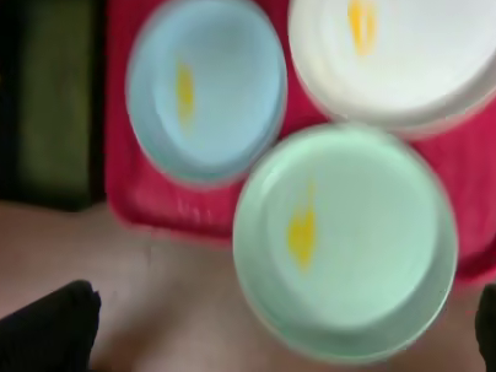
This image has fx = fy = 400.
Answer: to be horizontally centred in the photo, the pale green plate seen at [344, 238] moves left.
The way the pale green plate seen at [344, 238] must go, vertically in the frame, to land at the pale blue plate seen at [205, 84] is up.
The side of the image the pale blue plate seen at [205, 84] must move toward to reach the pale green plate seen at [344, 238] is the right.
